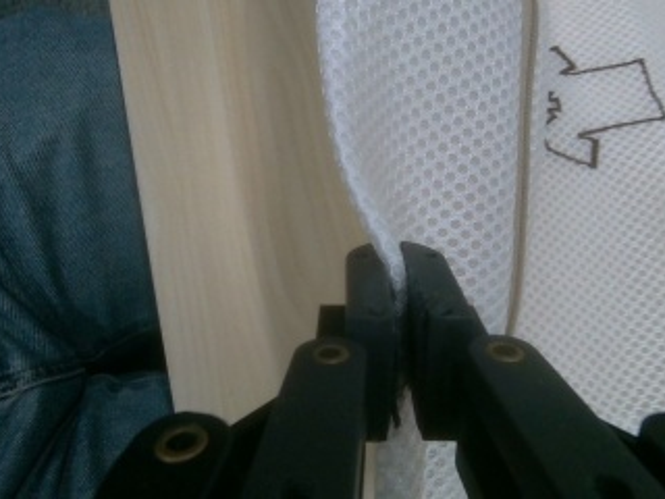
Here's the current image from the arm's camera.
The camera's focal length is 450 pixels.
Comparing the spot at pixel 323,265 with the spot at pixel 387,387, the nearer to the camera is the spot at pixel 387,387.
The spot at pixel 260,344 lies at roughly 0.17 meters from the camera.
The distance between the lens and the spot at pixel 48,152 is 0.24 meters.
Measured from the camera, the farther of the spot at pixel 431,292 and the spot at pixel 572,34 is the spot at pixel 572,34.
